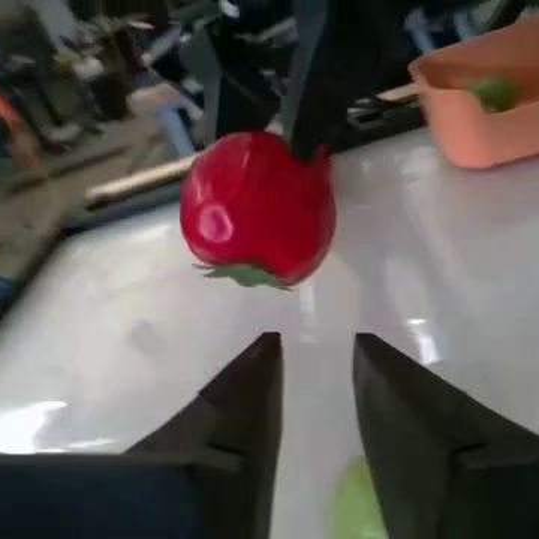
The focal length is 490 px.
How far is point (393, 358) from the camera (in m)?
0.091
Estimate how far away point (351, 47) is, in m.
0.206
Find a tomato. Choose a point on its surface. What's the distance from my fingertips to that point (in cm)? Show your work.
Where the fingertips would meet: at (323, 358), depth ≈ 11.0 cm
Tomato: at (256, 204), depth ≈ 18.1 cm
Ahead = object depth − fingertip depth = 18.1 − 11.0 = 7.1 cm
Right of the fingertips ≈ -1.8 cm
Down from the fingertips ≈ -4.5 cm
Straight-line distance = √(ahead² + right² + down²) = √(7.1² + (-1.8)² + (-4.5)²) = 8.6 cm
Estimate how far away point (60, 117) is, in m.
4.644
